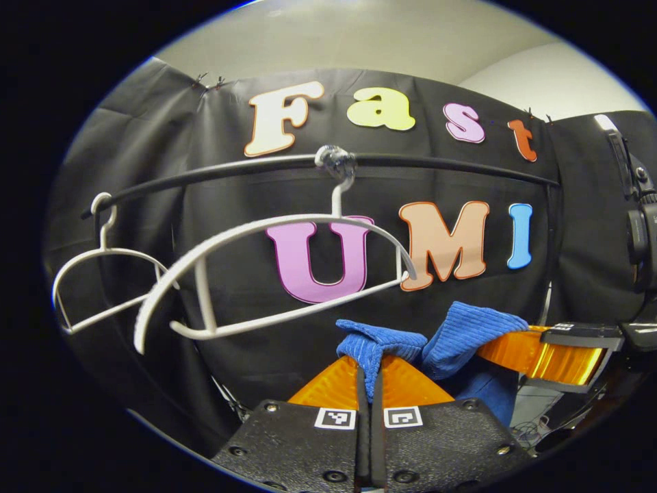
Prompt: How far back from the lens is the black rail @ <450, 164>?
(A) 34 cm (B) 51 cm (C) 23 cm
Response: C

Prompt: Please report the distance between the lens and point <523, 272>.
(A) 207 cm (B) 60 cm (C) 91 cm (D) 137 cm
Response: B

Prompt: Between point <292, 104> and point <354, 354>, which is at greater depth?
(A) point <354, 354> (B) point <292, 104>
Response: B

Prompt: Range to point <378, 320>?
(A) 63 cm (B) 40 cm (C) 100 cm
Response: A

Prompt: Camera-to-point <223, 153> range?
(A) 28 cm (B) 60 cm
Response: B

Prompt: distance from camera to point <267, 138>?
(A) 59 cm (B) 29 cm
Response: A

